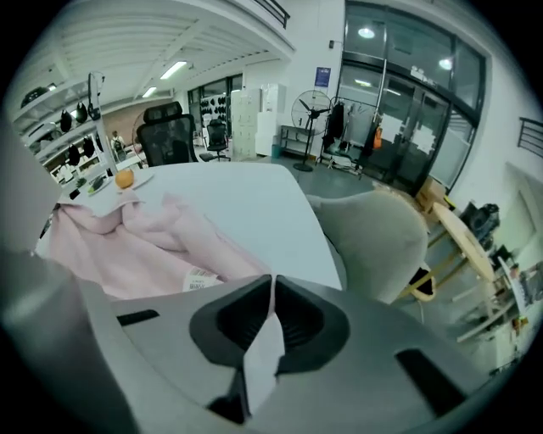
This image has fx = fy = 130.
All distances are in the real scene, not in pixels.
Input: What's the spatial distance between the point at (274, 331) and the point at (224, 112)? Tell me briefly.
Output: Roughly 5223 mm in a straight line.
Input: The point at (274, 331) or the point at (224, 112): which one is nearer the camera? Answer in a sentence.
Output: The point at (274, 331) is closer.
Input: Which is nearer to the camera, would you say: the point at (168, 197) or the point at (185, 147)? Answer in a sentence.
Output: The point at (168, 197) is closest.
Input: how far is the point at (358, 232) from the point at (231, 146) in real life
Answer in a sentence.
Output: It's about 3961 mm.
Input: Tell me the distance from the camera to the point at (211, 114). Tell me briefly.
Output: About 3746 mm from the camera.
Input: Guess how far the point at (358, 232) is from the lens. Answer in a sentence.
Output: I'd say 334 mm.
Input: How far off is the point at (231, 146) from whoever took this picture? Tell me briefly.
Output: 3379 mm, roughly.
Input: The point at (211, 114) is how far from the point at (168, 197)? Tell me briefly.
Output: Looks like 5451 mm.
